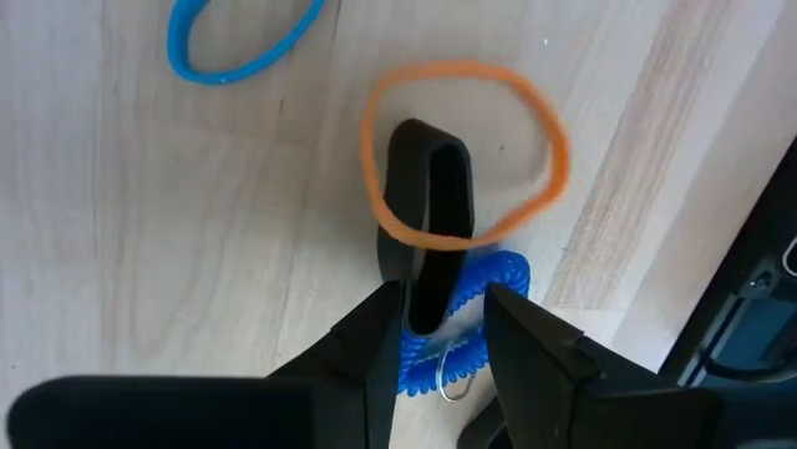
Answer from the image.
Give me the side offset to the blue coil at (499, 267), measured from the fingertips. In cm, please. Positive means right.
+2.2
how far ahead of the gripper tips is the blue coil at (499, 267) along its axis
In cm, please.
2.2
